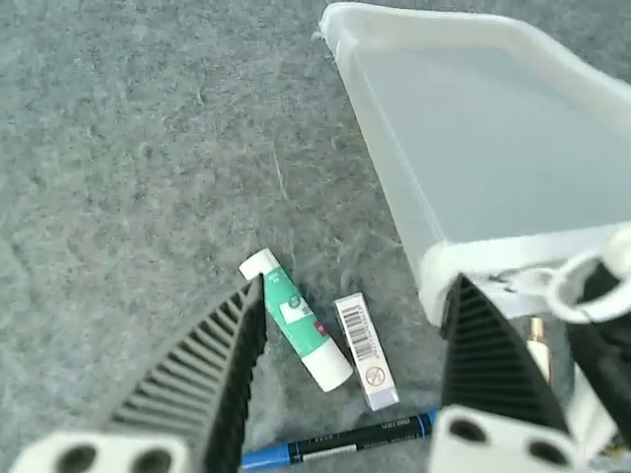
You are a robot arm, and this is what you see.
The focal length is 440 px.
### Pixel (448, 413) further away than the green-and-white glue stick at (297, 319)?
Nope.

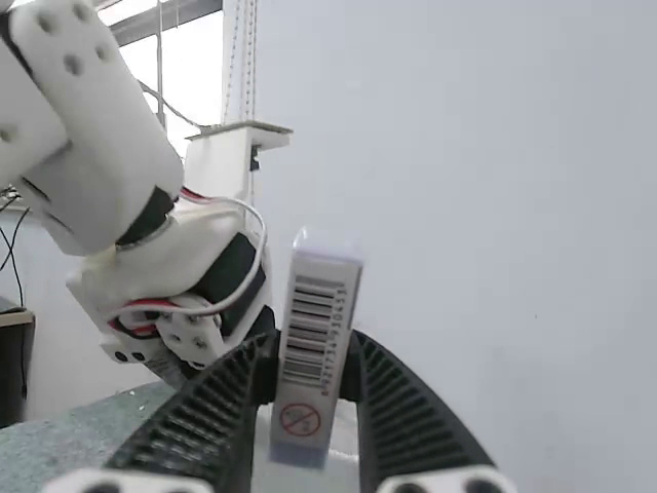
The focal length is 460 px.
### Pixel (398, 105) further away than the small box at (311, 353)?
Yep.

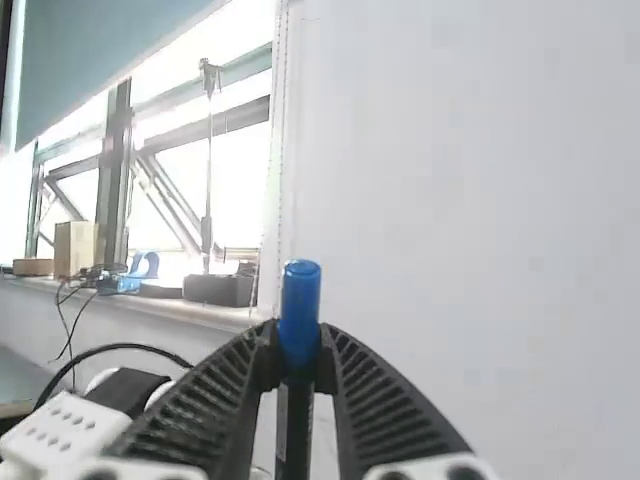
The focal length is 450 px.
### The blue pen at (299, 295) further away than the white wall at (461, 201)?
Nope.

